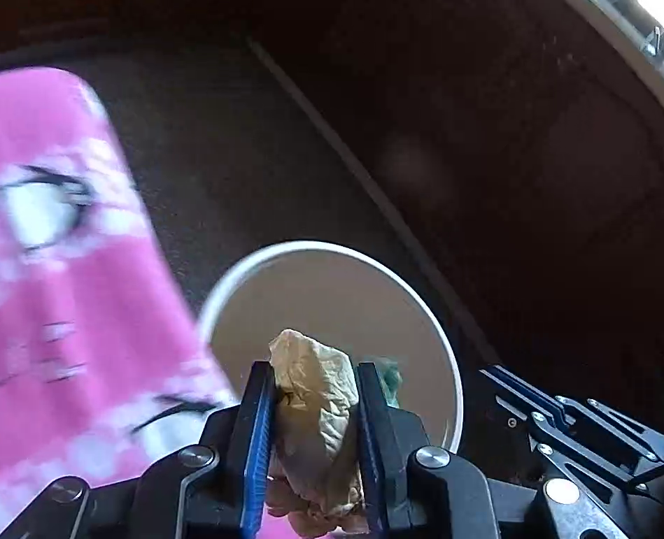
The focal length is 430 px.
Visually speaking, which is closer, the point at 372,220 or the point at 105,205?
the point at 105,205

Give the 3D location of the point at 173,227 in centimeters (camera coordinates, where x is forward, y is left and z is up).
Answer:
(89.2, 34.5, 9.2)

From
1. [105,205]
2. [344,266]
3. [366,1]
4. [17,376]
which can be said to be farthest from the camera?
[366,1]

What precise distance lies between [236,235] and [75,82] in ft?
2.43

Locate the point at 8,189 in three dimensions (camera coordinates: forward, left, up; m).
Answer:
(0.182, 0.174, 0.045)

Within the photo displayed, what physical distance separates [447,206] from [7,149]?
38.74 inches

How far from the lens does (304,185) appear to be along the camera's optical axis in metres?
1.14

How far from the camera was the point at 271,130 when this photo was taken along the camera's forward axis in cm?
118.3

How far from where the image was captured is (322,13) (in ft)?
3.53

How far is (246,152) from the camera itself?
1.10m

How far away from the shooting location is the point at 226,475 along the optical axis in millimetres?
73

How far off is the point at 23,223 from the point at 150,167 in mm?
826

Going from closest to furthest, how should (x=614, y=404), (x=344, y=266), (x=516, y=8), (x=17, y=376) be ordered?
(x=17, y=376), (x=344, y=266), (x=516, y=8), (x=614, y=404)

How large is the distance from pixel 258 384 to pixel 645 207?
35.17 inches

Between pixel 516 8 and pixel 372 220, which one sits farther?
pixel 372 220

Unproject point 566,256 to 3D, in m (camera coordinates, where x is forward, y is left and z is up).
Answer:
(0.863, -0.524, 0.029)

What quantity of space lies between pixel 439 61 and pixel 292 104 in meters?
0.53

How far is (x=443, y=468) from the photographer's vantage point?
0.240 ft

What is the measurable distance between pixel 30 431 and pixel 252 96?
1.23m

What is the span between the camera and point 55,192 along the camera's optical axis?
200 millimetres

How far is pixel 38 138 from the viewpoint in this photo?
0.649ft

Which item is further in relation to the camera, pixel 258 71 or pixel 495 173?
pixel 258 71

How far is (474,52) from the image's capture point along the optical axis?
0.84 meters
